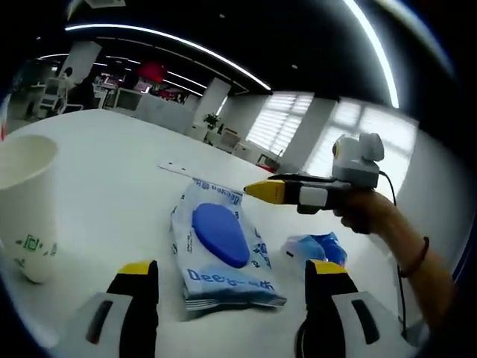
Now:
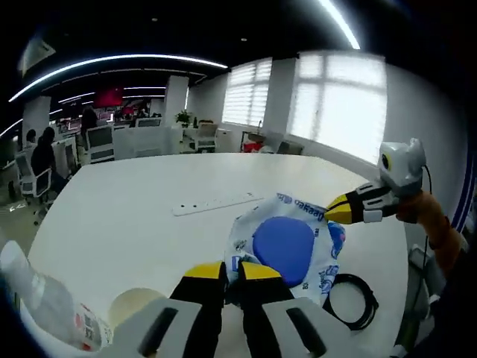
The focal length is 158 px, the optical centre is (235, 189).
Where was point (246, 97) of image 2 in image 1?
[276, 123]
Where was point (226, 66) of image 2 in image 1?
[269, 88]
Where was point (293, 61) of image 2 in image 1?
[332, 103]
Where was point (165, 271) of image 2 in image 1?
[105, 198]
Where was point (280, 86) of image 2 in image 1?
[312, 124]
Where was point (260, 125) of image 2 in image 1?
[280, 154]
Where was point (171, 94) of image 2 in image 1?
[209, 96]
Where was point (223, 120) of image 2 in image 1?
[248, 138]
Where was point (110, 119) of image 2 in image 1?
[145, 91]
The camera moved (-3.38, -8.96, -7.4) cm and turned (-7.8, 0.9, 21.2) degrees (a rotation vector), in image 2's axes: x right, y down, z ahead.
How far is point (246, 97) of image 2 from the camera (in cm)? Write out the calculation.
Match in image 1: (276, 123)
Lens distortion: too large to triangulate
Estimated depth ≈ 353.9 cm
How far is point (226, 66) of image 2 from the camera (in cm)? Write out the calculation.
Match in image 1: (269, 88)
Lens distortion: too large to triangulate
Estimated depth ≈ 351.2 cm
